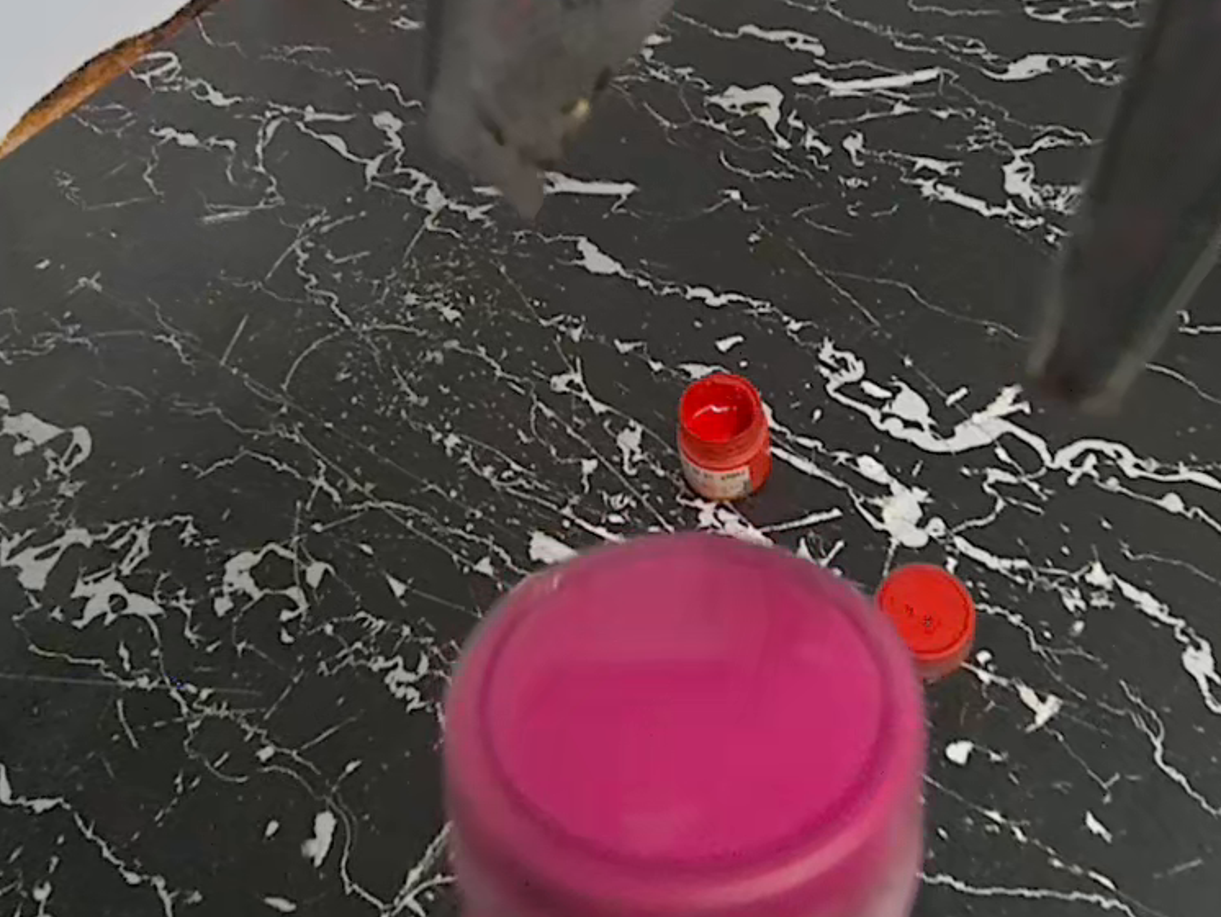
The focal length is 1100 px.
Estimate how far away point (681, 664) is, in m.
0.074
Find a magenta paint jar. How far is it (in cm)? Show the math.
Position in the image: (688, 700)
Edges: (462, 912), (907, 912)
Apparent span = 907 - 462 = 445 px
Physical span ≈ 2.8 cm
Depth = focal length * physical span / apparent span = 1100 * 2.8 / 445 = 6.9 cm
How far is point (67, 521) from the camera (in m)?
0.428
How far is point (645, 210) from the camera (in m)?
0.513
